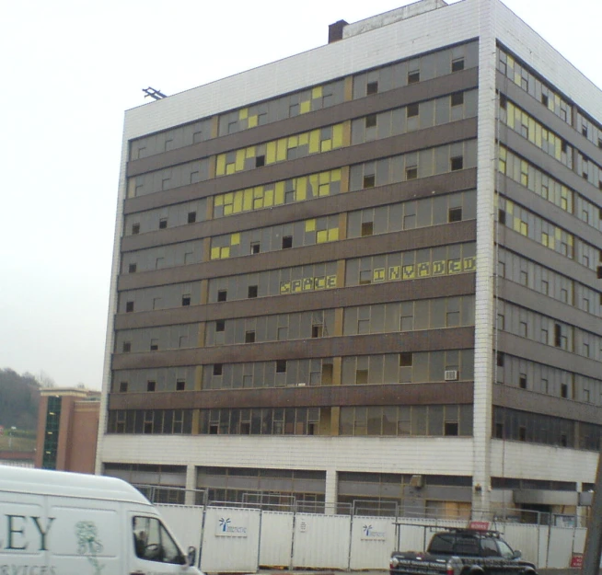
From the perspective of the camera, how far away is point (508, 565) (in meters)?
26.3

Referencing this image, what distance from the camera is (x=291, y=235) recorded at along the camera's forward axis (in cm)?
6197

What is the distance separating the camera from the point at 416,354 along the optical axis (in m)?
54.4

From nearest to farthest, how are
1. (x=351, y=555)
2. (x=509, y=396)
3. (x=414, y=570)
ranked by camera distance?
1. (x=414, y=570)
2. (x=351, y=555)
3. (x=509, y=396)

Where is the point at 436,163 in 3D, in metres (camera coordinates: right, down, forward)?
(8.28, -7.57, 55.47)

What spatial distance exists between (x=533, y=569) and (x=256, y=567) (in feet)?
27.7

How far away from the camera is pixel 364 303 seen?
57.1 metres

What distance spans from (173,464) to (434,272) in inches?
961

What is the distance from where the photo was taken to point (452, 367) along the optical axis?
2078 inches

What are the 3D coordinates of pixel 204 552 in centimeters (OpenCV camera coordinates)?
(-276, 762, 2614)

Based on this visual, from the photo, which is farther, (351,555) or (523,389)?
(523,389)

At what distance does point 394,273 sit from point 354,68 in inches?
566

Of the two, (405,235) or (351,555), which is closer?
(351,555)

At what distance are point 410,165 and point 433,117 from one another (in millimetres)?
3223

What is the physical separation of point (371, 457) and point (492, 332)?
34.8ft

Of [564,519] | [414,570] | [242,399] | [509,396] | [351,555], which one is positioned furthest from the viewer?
[242,399]

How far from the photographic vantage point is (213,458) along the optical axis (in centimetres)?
6312

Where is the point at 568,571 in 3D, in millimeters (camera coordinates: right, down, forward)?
(10689, 11370, 36375)

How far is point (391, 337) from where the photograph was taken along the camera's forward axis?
5553 centimetres

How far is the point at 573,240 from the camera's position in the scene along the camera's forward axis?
60.9 meters

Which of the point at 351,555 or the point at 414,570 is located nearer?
the point at 414,570

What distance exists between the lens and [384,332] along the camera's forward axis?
5603cm

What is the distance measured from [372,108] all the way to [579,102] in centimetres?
1483
